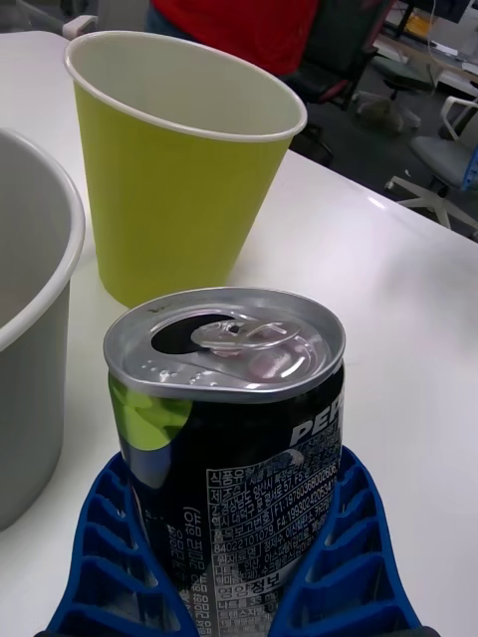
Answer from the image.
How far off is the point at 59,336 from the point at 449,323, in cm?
~55.4 centimetres.

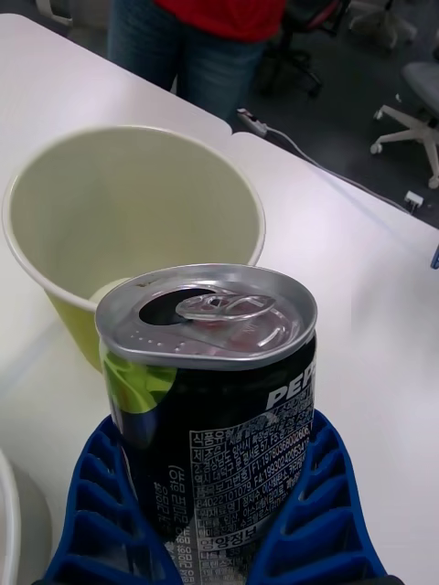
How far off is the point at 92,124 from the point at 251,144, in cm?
~31.2 centimetres.

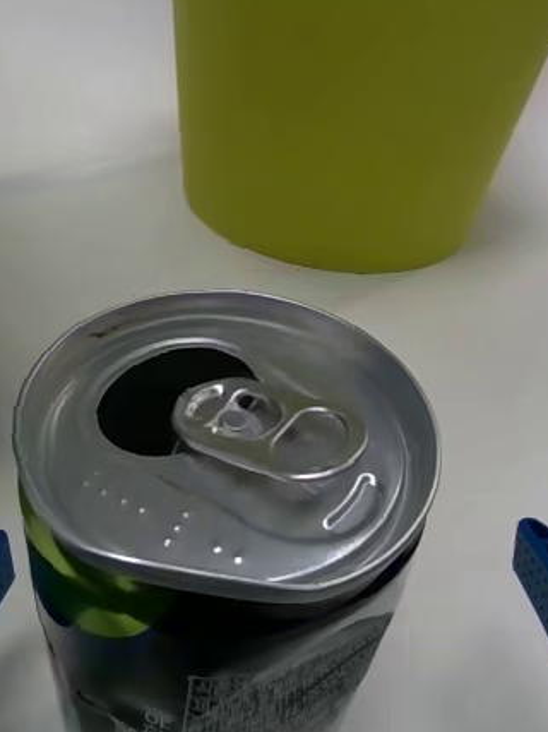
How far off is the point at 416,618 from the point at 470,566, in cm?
~2.5 centimetres.

